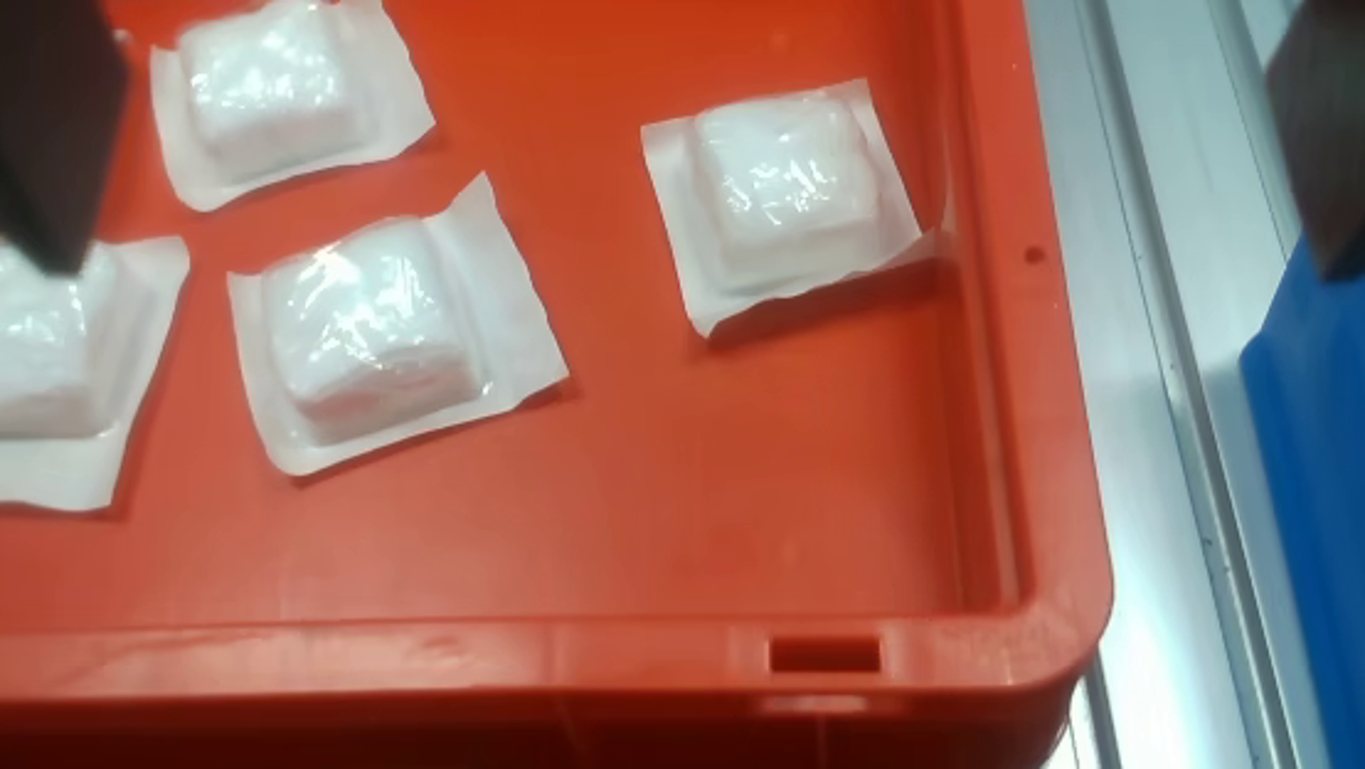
Two claims: the white printed bandage packet seen at (385, 336) is to the left of the puffy bandage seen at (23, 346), or the white printed bandage packet seen at (385, 336) is to the right of the puffy bandage, from the camera's view. Which direction appears in the true claim: right or left? Return JSON.
Answer:
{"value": "right"}
If the arm picks up the puffy bandage and sets it down on the white printed bandage packet seen at (385, 336), is its sideways motion in the image leftward? Return JSON.
Answer:
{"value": "no"}
